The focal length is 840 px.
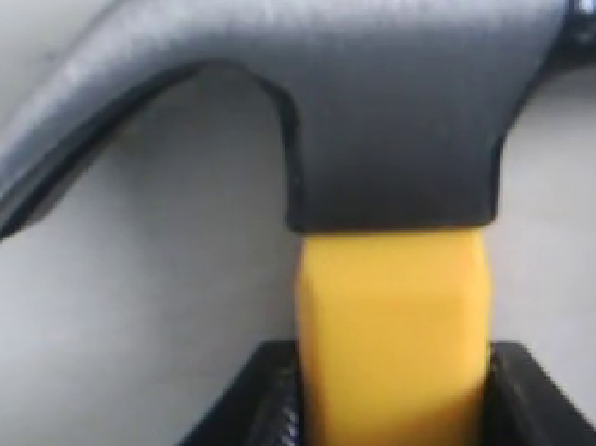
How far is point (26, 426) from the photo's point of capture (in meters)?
0.140

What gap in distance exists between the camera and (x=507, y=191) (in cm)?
12.3

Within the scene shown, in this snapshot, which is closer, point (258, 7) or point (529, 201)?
point (258, 7)

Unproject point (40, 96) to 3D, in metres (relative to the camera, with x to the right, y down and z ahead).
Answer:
(-0.028, -0.014, 0.095)

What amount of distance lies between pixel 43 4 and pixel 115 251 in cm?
3.8

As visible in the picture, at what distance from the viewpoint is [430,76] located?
0.087 meters

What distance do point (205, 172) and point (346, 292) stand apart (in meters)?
0.040

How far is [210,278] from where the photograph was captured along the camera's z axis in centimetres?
13.1

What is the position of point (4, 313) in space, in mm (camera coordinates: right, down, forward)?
(-45, 14, 137)

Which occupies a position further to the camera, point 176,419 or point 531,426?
point 176,419

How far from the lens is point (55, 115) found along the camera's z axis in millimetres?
94

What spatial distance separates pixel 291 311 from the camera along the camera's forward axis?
0.130 metres

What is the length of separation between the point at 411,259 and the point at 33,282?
6.6cm

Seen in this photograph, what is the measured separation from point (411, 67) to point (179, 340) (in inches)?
2.58

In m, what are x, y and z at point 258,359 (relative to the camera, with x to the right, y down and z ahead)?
(-0.005, 0.017, 0.111)

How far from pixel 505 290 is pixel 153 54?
0.065 m

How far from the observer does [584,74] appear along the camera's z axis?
11.7 centimetres

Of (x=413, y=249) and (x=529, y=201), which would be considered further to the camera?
(x=529, y=201)

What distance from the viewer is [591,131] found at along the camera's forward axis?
0.392ft

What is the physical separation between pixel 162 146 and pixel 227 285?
23 millimetres

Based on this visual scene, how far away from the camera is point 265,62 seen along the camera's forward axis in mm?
89
